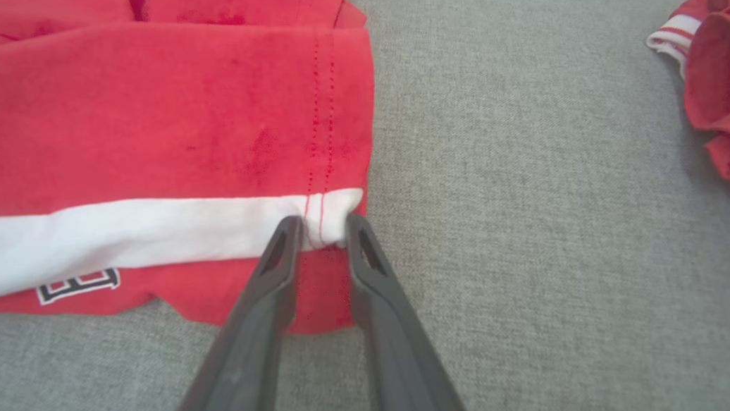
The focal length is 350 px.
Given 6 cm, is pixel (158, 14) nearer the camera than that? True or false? false
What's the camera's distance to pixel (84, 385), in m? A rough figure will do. about 0.10 m
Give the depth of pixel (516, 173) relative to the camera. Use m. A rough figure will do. about 0.14 m
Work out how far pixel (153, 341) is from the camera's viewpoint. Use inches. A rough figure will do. about 4 in
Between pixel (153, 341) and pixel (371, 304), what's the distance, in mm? about 79 mm
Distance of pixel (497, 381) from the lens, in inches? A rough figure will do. about 4 in
